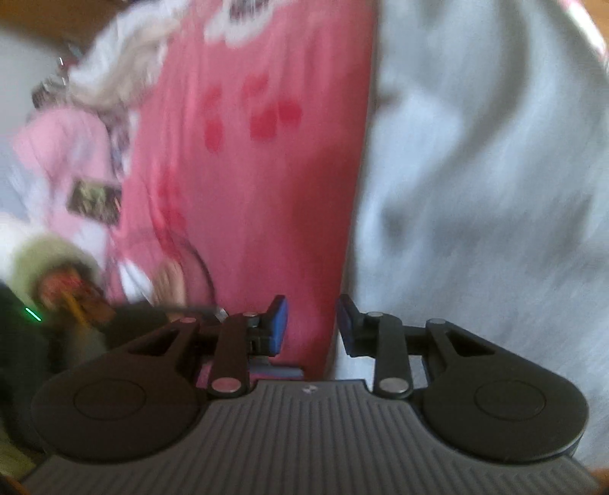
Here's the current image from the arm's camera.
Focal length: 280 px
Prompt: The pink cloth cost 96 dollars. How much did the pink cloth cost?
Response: The pink cloth cost 96 dollars.

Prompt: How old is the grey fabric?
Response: The photo can't show its age.

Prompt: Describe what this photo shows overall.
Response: A black two-fingered gripper reaches in from the bottom edge, over a pink cloth with a white flower shape and red patches. A large piece of grey fabric covers the right side. On the left there is a blurry jumble of items, including pale pink and white fabric and something dark.

Prompt: From the camera's point of view, which is nearer: the point at (406, 432) or the pink floral cloth bedspread located at (267, 190)? Tell me briefly.
Response: Going with the point at (406, 432).

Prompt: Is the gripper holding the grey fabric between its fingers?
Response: No, its fingers are open.

